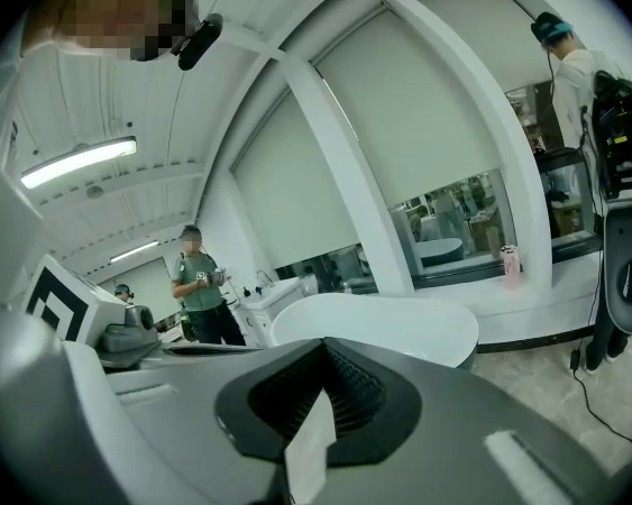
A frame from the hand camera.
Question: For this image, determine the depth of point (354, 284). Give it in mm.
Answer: approximately 1820mm

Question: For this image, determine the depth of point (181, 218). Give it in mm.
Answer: approximately 3436mm

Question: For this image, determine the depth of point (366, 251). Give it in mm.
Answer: approximately 1175mm

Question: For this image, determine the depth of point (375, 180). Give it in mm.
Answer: approximately 1112mm

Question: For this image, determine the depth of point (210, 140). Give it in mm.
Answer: approximately 1850mm

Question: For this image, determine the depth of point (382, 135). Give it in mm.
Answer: approximately 972mm

